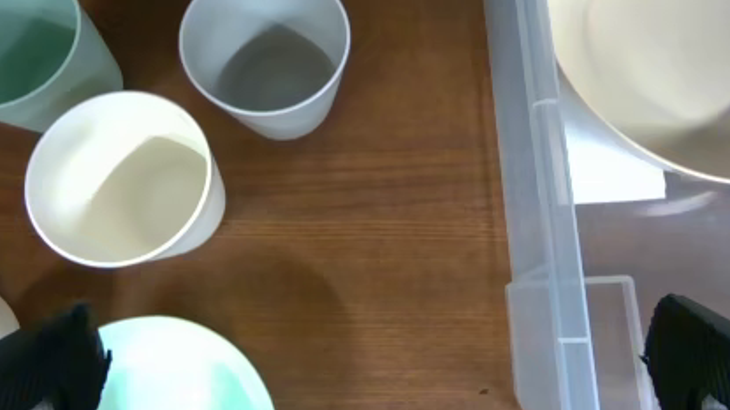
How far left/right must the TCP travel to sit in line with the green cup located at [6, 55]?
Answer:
It comes to 20.5 centimetres to the left.
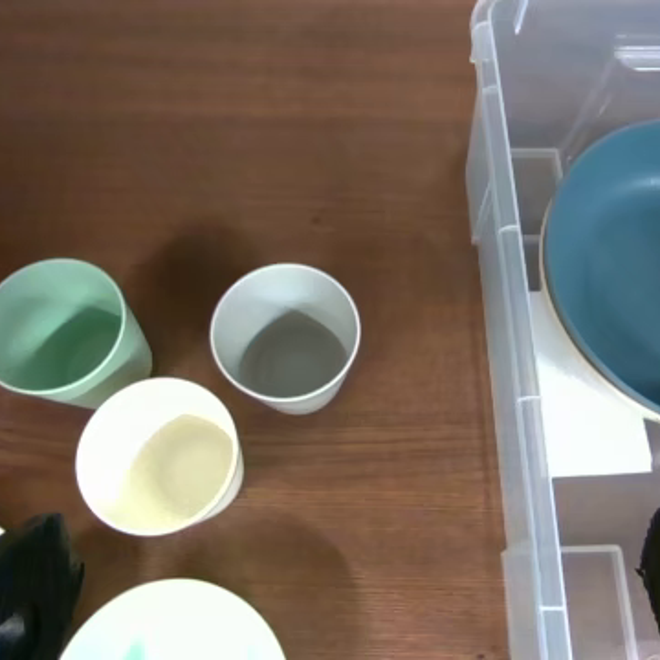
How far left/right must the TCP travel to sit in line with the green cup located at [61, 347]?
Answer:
It comes to 19.1 centimetres to the left.
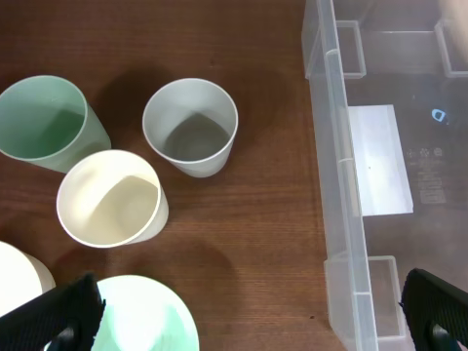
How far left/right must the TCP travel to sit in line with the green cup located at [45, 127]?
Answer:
It comes to 20.5 centimetres to the left.
